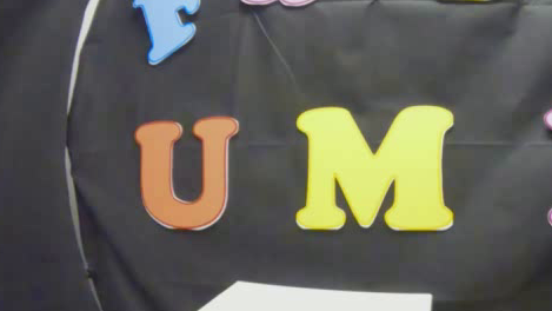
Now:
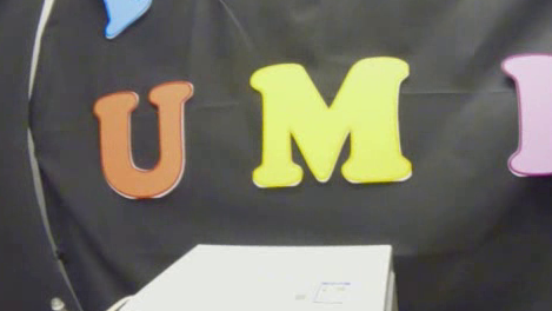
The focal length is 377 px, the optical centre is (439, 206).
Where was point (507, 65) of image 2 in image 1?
[550, 117]
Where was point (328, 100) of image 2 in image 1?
[374, 147]
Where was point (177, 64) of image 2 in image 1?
[222, 98]
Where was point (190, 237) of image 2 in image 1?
[229, 272]
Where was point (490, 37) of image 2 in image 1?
[533, 87]
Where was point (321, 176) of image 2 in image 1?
[364, 221]
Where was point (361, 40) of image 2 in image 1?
[407, 87]
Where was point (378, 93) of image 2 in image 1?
[423, 142]
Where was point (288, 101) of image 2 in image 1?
[334, 146]
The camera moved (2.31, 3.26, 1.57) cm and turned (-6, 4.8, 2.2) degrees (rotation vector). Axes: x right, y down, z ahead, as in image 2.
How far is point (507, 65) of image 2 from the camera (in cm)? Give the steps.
In image 1: (550, 117)
Lens distortion: too large to triangulate
Depth ≈ 76.8 cm
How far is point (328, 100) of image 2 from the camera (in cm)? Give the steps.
In image 1: (374, 147)
Lens distortion: too large to triangulate
Depth ≈ 76.1 cm
